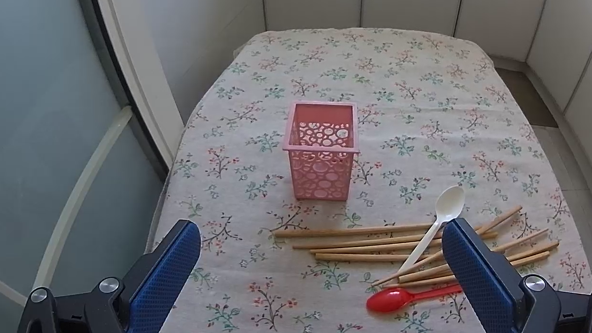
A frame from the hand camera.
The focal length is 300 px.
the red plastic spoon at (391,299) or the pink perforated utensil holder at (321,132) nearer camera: The red plastic spoon.
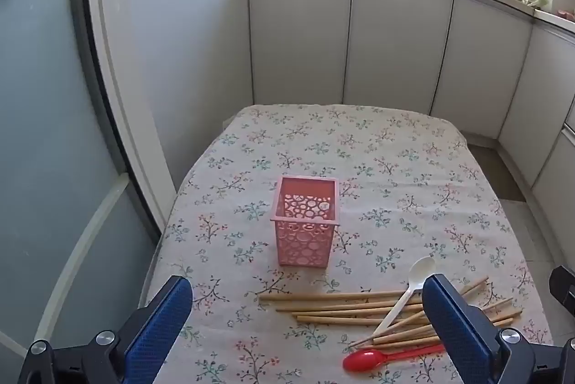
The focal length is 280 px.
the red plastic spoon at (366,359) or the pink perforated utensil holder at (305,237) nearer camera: The red plastic spoon.
